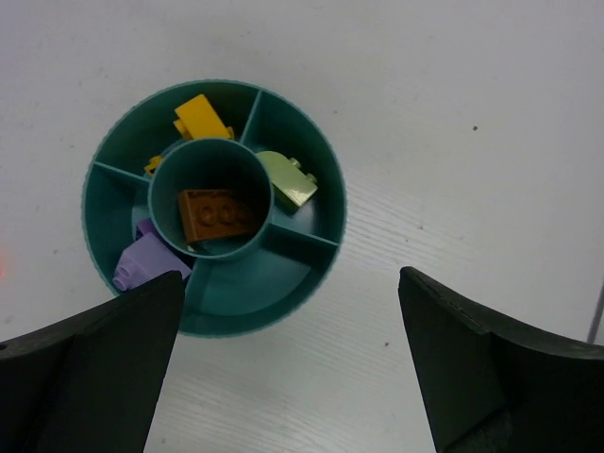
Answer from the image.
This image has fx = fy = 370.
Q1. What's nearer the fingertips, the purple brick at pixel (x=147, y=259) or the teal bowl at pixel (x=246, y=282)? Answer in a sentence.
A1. The closer one is the purple brick.

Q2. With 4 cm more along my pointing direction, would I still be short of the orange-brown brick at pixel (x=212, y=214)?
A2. Yes.

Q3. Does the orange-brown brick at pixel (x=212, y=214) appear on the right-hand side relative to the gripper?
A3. No.

